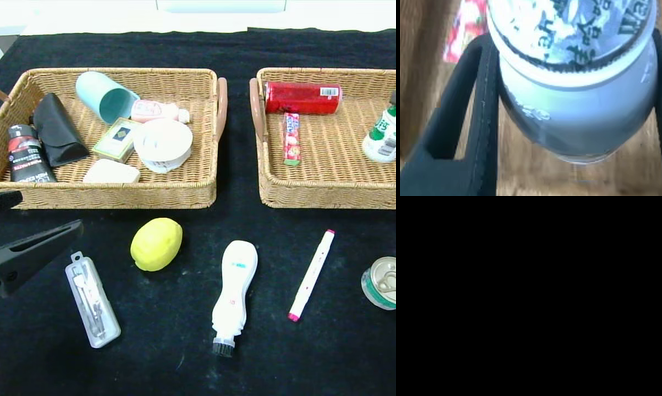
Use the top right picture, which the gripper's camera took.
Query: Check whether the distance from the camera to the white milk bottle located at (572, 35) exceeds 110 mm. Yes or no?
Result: No
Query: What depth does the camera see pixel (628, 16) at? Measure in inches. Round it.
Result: 3 in
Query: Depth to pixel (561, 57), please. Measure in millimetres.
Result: 74 mm
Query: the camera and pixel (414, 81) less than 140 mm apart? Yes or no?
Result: No
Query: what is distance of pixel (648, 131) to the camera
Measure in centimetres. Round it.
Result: 28 cm
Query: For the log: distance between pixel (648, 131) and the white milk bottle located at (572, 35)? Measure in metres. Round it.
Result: 0.22 m
